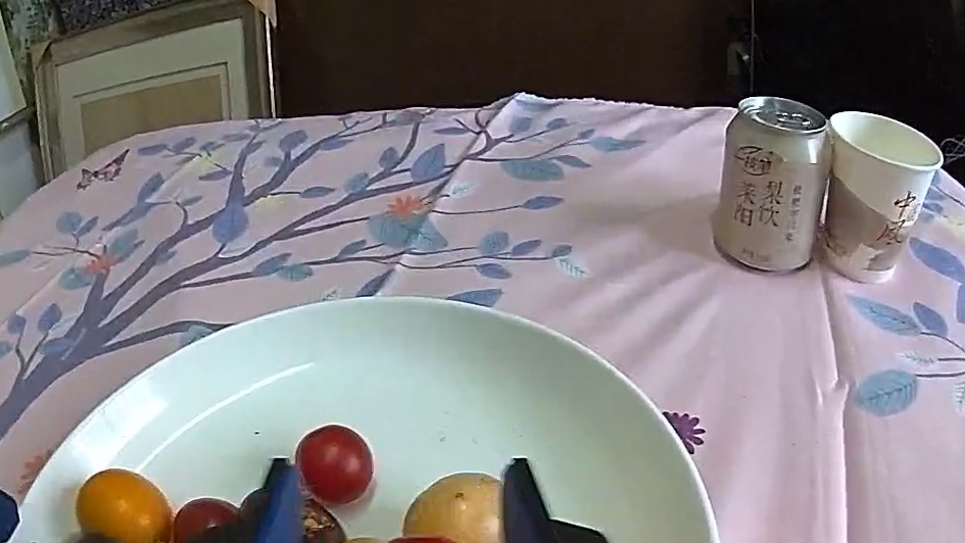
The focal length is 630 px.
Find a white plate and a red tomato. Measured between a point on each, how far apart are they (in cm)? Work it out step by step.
White plate: pixel (447, 389), depth ≈ 27.1 cm
Red tomato: pixel (334, 458), depth ≈ 22.6 cm
Gap in the image plane ≈ 4.9 cm
Depth gap = 27.1 − 22.6 = 4.5 cm
Straight-line distance = √(gap in the image plane² + depth gap²) = √(4.9² + 4.5²) = 6.7 cm
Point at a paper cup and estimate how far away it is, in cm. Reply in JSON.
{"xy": [884, 163], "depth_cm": 24.9}
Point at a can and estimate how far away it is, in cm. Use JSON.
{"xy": [776, 145], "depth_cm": 28.2}
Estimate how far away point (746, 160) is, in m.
0.298
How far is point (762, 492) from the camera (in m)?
0.215
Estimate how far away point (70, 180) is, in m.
0.589
